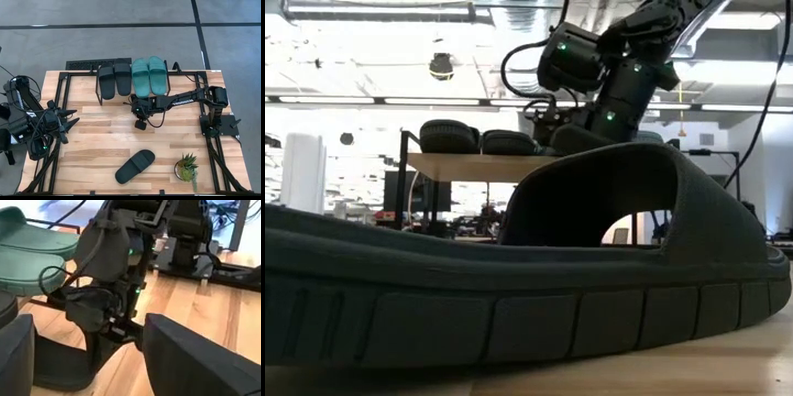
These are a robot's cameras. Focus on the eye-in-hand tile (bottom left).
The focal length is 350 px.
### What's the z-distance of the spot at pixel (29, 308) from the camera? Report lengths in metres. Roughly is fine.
Approximately 0.69 metres

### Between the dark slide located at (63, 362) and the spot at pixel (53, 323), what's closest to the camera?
The dark slide located at (63, 362)

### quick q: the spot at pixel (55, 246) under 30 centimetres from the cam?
No

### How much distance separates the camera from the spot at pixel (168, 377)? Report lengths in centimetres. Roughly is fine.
Approximately 9 centimetres

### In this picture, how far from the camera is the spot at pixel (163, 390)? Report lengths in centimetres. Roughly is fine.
Approximately 10 centimetres

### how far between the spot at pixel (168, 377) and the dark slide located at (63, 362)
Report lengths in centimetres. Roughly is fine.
Approximately 47 centimetres

